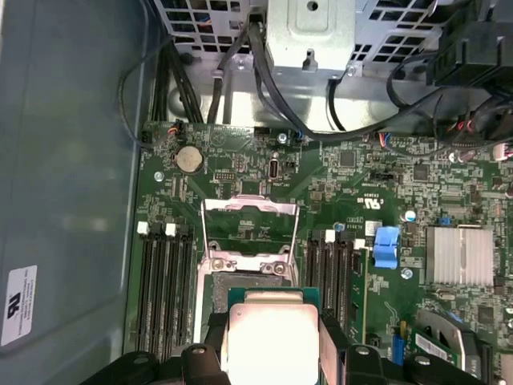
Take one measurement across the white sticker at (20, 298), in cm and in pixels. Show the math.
Actual span ≈ 3.0 cm
Opposite edges: (15, 340), (24, 267)
Span in the image = √((24 - 15)² + (340 - 267)²) = 74 px
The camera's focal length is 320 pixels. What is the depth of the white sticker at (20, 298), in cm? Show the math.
Depth = focal length × actual span / span in the image = 320 × 3.0 / 74 = 13.0 cm
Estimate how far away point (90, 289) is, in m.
0.190
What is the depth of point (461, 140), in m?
0.244
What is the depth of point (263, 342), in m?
0.145
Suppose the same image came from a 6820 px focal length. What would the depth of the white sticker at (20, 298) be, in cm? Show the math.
Depth = focal length × actual span / span in the image = 6820 × 3.0 / 74 = 276.5 cm
